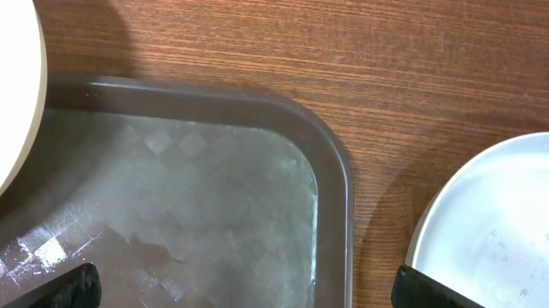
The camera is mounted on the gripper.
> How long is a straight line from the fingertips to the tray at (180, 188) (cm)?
7.5 cm
